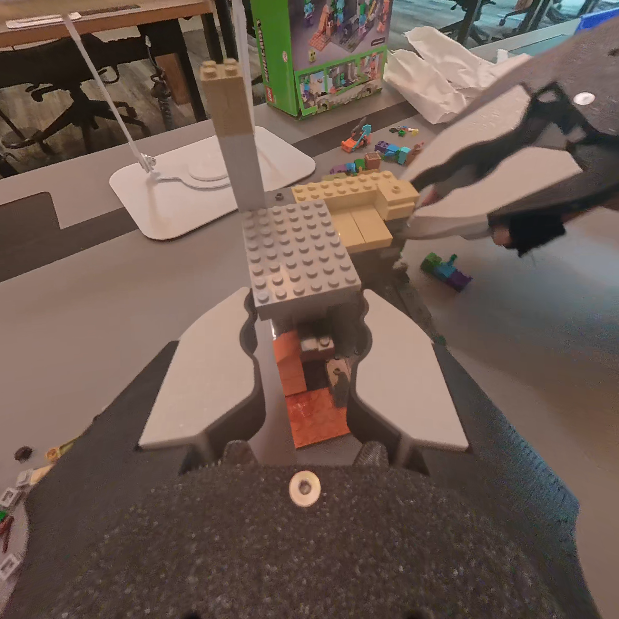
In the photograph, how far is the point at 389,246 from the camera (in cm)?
16.1

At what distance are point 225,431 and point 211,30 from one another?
2.020m

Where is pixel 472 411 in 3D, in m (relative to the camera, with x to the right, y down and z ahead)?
(0.043, 0.027, 0.069)

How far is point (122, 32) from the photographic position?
119.9 centimetres

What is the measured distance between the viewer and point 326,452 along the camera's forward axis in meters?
0.167

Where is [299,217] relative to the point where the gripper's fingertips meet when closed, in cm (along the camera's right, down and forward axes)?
(-0.4, -4.0, -0.3)

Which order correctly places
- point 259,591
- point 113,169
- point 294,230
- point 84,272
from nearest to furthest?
point 259,591
point 294,230
point 84,272
point 113,169

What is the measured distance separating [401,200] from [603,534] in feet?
0.706

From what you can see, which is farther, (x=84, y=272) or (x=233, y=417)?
(x=84, y=272)

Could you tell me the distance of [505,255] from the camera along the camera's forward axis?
254 millimetres

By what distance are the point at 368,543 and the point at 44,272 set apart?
13.54 inches

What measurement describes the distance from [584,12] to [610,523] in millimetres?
5379

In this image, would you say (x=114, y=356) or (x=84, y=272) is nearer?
(x=114, y=356)

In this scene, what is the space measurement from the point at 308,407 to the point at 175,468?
0.125m

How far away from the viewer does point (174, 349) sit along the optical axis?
0.086 m

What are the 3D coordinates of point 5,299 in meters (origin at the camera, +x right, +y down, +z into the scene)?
(-0.272, -0.009, 0.233)

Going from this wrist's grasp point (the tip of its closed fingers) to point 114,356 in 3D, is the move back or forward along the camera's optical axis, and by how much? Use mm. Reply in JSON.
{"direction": "forward", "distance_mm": 59}

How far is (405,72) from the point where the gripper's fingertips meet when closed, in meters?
0.513

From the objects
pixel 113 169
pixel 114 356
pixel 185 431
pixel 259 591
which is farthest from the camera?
pixel 113 169

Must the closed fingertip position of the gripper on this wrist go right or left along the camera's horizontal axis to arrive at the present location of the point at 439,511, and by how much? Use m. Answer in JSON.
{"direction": "right", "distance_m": 0.025}

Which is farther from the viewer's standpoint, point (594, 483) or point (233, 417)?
point (594, 483)

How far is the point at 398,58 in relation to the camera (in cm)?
47.5

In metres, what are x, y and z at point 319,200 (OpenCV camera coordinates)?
(0.006, -0.061, 0.146)

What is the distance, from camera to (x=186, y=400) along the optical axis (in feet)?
0.227

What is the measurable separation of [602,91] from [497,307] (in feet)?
0.471

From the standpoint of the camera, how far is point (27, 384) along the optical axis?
19.2cm

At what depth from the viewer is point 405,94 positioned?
16.49 inches
